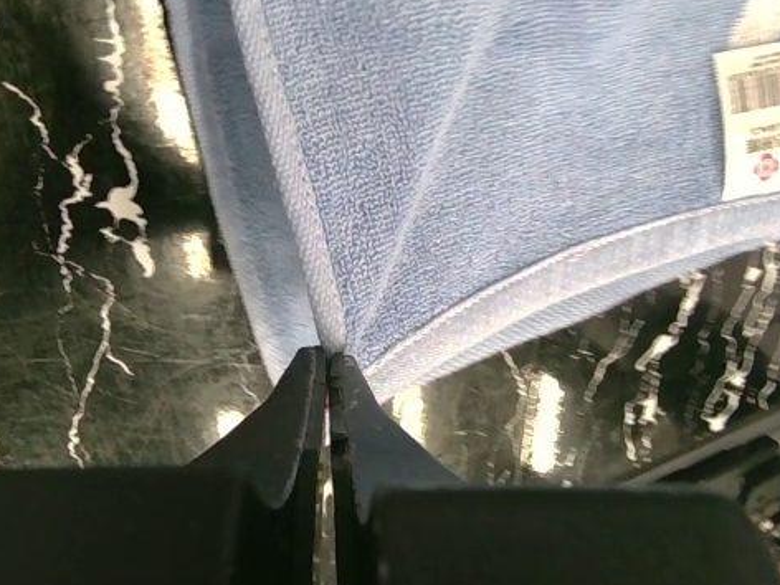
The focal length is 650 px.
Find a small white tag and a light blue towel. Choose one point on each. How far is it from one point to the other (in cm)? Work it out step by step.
Small white tag: at (762, 93), depth ≈ 21.7 cm
Light blue towel: at (455, 96), depth ≈ 16.8 cm
Offset across the image ≈ 11.5 cm
Depth offset = 21.7 − 16.8 = 4.9 cm
Straight-line distance = √(offset across the image² + depth offset²) = √(11.5² + 4.9²) = 12.5 cm
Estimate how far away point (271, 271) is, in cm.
19.1
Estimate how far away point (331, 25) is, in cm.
14.8
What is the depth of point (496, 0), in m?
0.17
